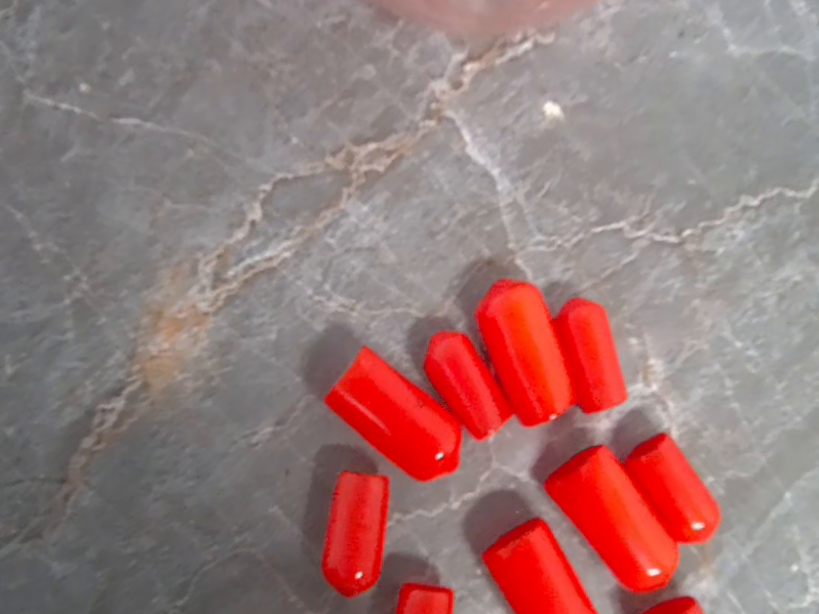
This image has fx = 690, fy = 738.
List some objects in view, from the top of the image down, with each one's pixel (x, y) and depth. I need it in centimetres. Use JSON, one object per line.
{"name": "red rubber cap", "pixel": [582, 326], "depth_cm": 11.6}
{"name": "red rubber cap", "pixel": [516, 328], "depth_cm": 11.3}
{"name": "red rubber cap", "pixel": [459, 373], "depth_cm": 11.3}
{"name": "red rubber cap", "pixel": [404, 424], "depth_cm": 11.1}
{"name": "red rubber cap", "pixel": [660, 471], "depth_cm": 11.5}
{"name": "red rubber cap", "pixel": [592, 488], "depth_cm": 11.3}
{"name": "red rubber cap", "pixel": [354, 548], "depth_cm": 11.0}

